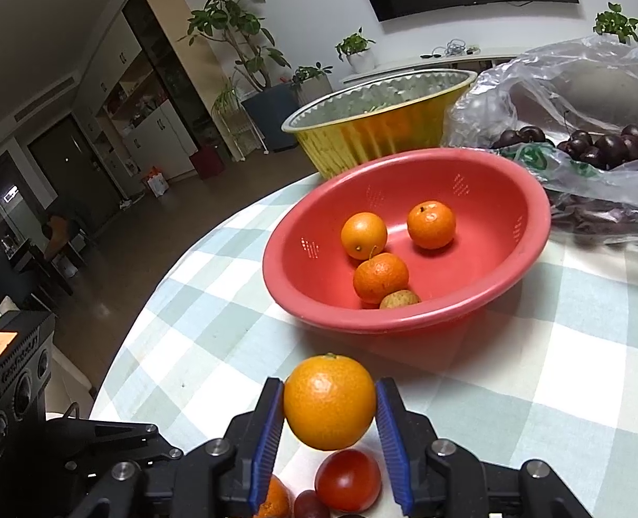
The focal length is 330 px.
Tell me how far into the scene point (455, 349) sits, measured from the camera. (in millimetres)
174 mm.

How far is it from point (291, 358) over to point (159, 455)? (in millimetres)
114 mm.

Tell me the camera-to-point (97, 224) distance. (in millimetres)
4263 mm.

